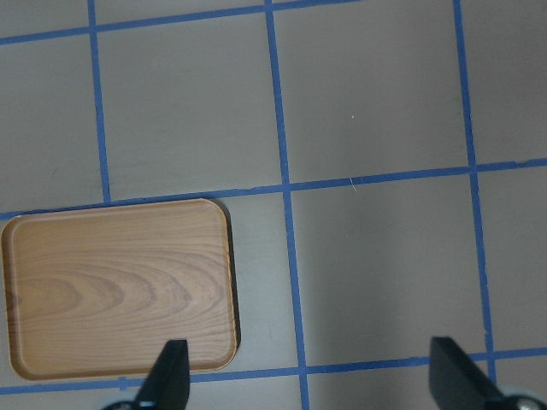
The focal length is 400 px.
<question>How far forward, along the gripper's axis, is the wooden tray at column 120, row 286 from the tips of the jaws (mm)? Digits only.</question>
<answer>363</answer>
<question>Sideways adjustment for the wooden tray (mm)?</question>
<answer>left: 225</answer>
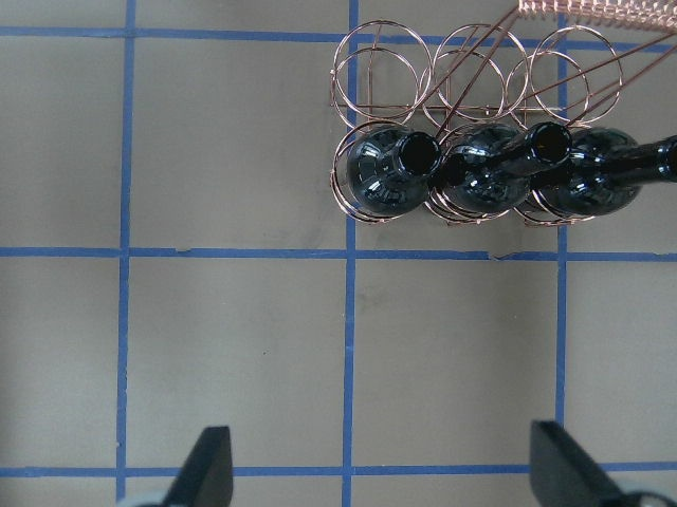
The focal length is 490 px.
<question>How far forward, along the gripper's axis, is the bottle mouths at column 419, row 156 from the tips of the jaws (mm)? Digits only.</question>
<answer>139</answer>
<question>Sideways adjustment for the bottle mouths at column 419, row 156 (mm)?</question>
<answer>right: 34</answer>
